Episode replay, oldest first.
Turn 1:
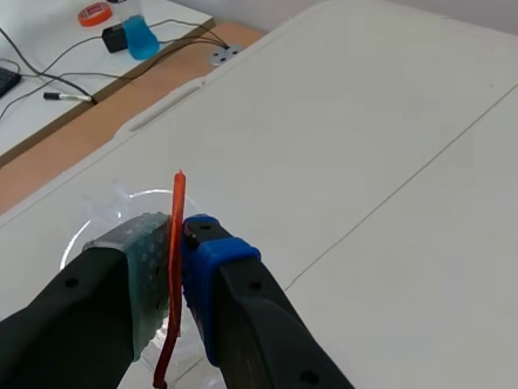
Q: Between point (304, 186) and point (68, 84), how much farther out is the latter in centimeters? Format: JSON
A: {"result_cm": 63.6}
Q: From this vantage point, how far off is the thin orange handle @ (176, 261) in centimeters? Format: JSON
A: {"result_cm": 12.1}
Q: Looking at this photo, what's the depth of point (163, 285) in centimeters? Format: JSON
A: {"result_cm": 12.1}
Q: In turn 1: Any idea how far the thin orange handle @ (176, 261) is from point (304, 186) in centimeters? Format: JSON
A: {"result_cm": 27.7}
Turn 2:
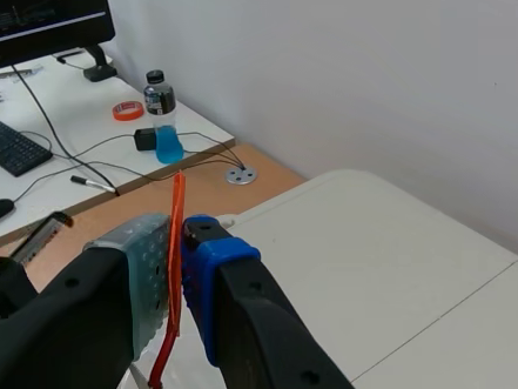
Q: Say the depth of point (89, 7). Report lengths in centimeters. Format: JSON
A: {"result_cm": 134.4}
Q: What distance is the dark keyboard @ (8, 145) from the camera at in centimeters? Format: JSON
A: {"result_cm": 123.9}
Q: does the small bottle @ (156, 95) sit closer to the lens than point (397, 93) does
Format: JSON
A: {"result": false}
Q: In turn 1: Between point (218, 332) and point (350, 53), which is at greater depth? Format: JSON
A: {"result": "point (350, 53)"}
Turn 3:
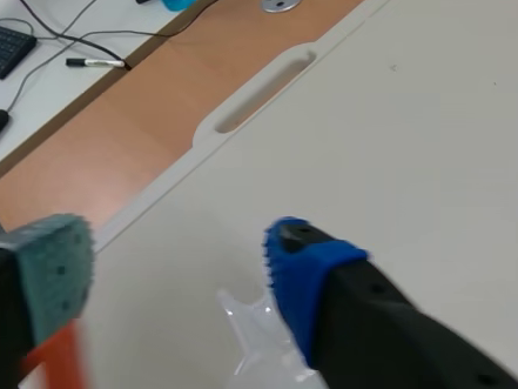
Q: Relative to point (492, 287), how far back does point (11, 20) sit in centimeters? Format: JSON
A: {"result_cm": 79.0}
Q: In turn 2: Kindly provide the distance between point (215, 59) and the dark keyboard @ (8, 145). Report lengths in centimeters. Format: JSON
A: {"result_cm": 62.6}
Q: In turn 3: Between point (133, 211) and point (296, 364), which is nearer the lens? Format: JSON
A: {"result": "point (296, 364)"}
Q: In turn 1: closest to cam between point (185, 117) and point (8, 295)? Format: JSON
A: {"result": "point (8, 295)"}
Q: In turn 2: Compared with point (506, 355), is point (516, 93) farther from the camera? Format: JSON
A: {"result": true}
